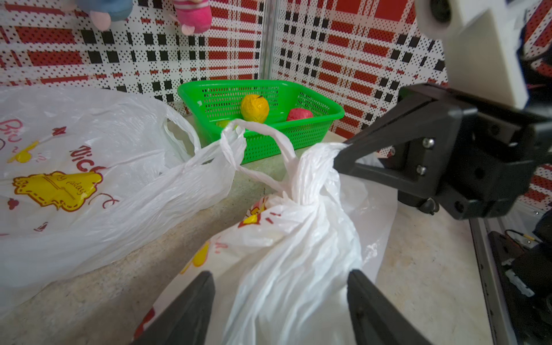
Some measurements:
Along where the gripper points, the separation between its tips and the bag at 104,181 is 17 cm.
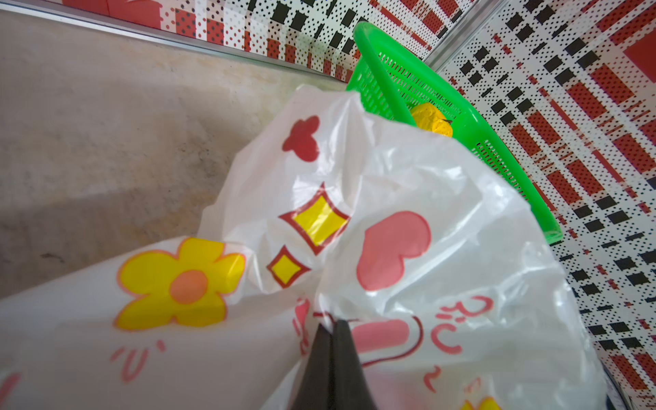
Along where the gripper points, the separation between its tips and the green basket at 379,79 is 16 cm.
